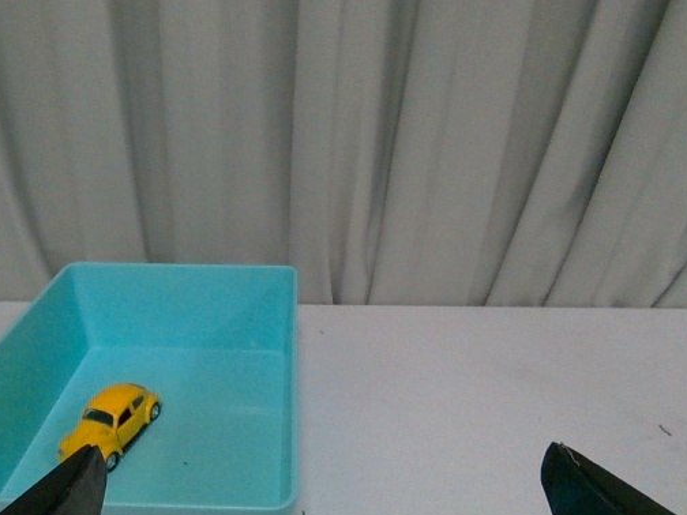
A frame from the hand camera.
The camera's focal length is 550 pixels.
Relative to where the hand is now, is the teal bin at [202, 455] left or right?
left
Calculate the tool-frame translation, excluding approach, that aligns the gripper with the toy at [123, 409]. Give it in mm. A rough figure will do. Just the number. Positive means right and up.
[-124, -201]
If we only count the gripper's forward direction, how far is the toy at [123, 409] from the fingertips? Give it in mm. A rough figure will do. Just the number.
272
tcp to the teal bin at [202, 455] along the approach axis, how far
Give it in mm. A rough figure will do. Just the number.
270
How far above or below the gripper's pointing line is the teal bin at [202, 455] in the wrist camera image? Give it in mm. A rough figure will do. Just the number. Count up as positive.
-249
